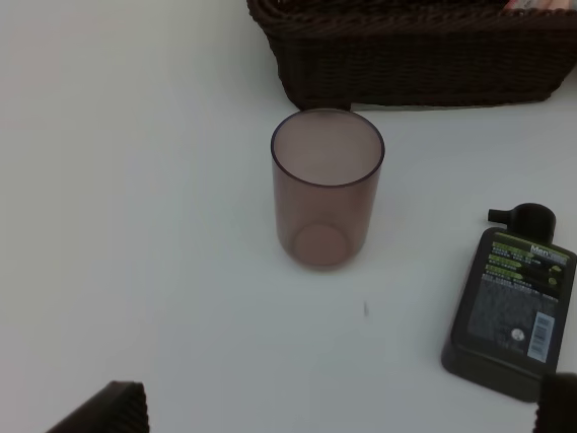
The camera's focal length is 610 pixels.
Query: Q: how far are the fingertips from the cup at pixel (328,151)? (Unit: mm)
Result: 305 mm
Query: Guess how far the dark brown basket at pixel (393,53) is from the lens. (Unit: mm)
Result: 471 mm
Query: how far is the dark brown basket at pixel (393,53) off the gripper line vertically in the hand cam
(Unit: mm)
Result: Up by 28 mm
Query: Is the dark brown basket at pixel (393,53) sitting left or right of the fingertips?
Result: Right
